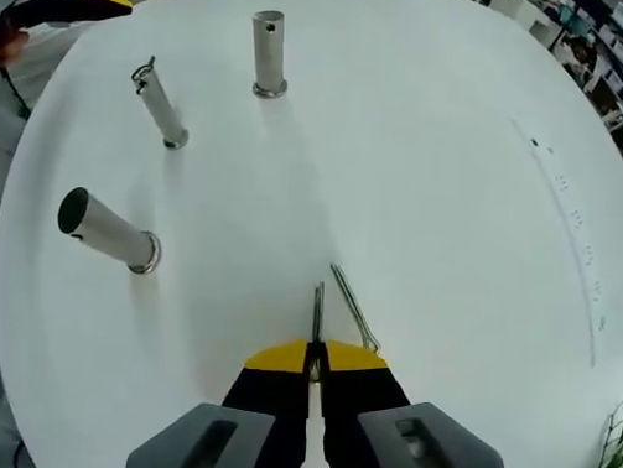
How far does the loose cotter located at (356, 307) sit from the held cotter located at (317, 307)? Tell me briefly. approx 0.8 inches
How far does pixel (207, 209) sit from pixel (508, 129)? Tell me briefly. approx 10.8 inches
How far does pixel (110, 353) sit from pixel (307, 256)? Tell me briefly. approx 5.1 inches
